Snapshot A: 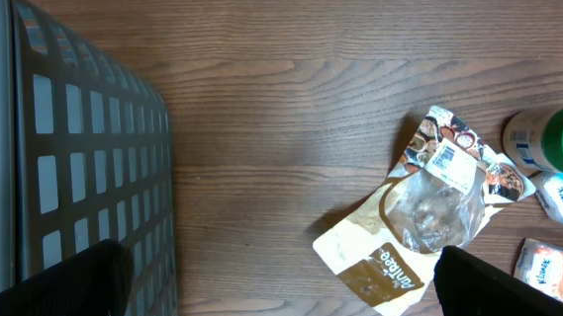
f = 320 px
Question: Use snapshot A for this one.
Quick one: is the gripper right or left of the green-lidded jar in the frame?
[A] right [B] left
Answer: B

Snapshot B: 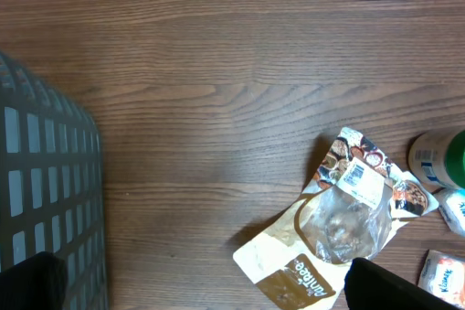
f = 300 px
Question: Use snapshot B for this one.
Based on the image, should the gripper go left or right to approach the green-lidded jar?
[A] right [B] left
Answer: A

